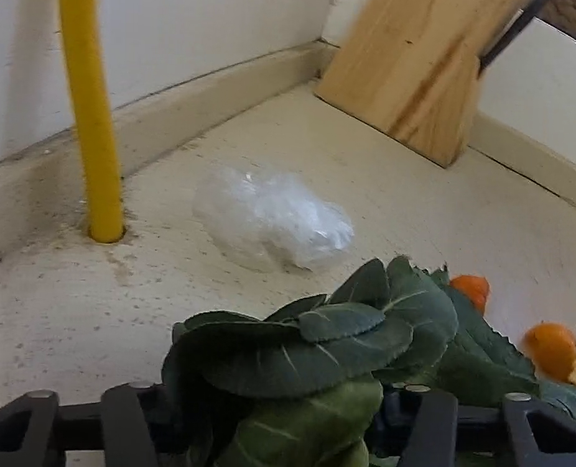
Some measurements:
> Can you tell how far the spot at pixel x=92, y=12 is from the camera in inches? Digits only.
7.0
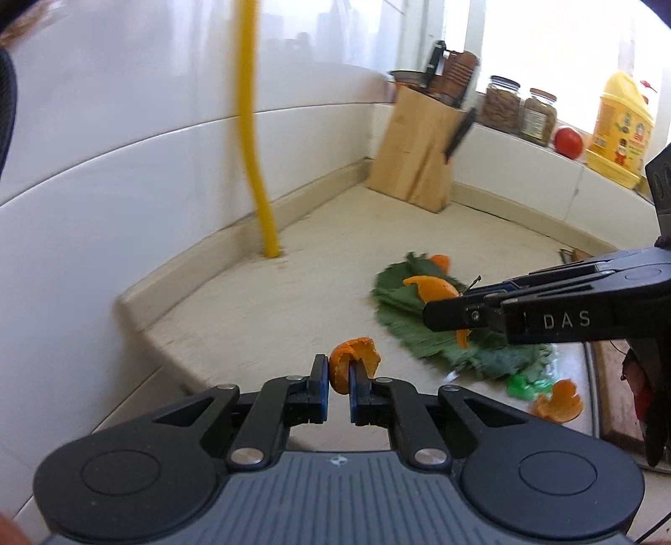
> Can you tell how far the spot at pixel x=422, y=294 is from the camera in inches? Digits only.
7.9
